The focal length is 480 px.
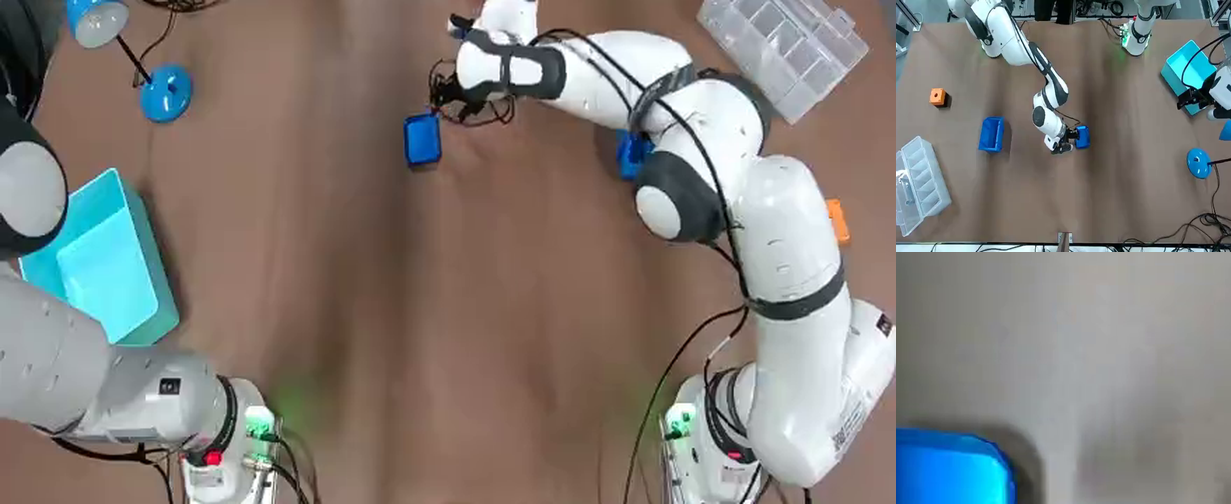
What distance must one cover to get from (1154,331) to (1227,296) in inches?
1.08

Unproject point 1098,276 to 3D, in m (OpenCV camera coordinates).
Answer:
(0.013, -0.038, 0.180)

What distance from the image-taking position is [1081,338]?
0.607 ft

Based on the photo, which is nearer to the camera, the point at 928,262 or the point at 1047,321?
the point at 1047,321

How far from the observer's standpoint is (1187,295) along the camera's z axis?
167mm

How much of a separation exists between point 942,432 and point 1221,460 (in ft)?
0.406

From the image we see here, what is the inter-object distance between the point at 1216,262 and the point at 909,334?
0.461 ft

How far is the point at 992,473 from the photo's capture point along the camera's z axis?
0.203m

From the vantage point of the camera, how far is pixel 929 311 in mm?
217

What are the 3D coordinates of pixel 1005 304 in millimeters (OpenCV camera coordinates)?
(-24, -31, 199)

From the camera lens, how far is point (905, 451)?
0.735 ft

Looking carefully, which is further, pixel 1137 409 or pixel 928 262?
pixel 928 262

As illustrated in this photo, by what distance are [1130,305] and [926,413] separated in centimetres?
11.0

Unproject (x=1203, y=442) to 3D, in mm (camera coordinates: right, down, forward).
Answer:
(49, 23, 168)

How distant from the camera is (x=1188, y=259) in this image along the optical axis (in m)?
0.166

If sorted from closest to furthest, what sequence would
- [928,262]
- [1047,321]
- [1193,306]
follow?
[1193,306] < [1047,321] < [928,262]

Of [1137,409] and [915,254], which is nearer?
[1137,409]

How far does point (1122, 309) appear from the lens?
177 millimetres

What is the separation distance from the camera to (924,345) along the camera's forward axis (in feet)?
0.721

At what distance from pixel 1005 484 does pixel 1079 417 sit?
4.4 cm

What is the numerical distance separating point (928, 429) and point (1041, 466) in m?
0.062

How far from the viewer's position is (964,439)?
206mm

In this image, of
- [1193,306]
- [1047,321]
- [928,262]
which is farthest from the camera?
[928,262]
